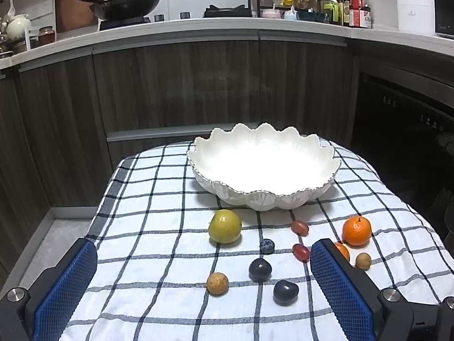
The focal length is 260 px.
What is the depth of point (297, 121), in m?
0.950
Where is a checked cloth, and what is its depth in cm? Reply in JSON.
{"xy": [164, 327], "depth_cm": 24.1}
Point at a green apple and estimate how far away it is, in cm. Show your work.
Pixel: (224, 226)
Endpoints: (225, 209), (225, 244)
Apparent size = 244 − 209 = 35 px
Physical size ≈ 4.9 cm
Depth = focal length × physical size ÷ apparent size = 260 × 4.9 ÷ 35 = 36.4 cm
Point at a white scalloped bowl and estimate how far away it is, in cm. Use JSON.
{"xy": [263, 166], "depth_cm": 54.9}
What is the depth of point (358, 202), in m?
0.408
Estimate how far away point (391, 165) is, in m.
0.697
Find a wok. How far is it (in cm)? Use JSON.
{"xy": [126, 6], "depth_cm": 88.5}
